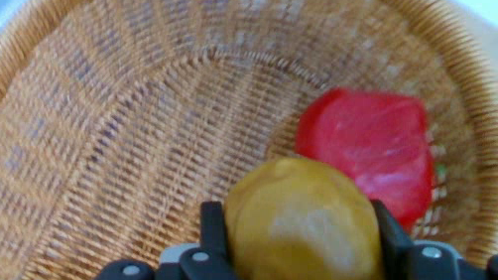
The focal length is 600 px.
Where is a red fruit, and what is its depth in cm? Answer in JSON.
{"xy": [369, 134], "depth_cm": 27.9}
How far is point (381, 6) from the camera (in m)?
0.316
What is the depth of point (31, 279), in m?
0.330
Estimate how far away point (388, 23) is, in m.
0.317
